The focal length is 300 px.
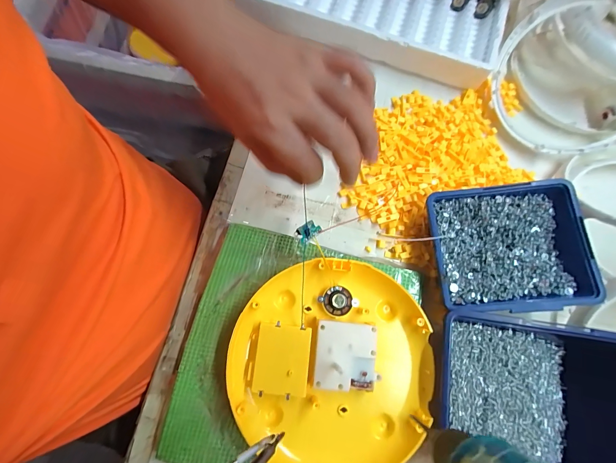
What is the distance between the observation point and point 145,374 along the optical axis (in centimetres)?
29.8

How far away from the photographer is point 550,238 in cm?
30.4

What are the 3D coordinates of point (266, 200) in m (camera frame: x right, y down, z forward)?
(-0.048, -0.036, 0.346)

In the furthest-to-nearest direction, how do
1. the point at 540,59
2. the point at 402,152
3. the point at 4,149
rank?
the point at 540,59, the point at 402,152, the point at 4,149

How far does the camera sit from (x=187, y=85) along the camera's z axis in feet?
1.816

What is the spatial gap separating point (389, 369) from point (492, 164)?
0.265m

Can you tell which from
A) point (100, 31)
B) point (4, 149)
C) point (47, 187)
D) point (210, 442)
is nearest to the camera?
point (4, 149)

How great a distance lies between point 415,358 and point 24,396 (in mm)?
297

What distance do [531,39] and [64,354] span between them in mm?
622

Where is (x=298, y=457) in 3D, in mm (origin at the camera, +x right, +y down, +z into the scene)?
(-8, 191, 254)

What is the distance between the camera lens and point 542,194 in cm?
30.7

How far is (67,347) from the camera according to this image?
20.5cm

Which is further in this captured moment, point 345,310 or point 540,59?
point 540,59

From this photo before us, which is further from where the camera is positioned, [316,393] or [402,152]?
[402,152]

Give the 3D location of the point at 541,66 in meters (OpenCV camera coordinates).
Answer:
(0.313, -0.222, 0.404)

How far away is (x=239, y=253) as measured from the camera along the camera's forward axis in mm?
314

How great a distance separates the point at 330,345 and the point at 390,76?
0.355 metres

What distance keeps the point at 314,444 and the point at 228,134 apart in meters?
0.647

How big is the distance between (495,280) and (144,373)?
35.6 centimetres

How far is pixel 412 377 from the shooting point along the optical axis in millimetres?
284

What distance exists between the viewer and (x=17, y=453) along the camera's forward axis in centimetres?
20.4

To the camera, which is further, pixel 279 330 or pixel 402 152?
pixel 402 152

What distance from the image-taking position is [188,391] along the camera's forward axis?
0.927 feet
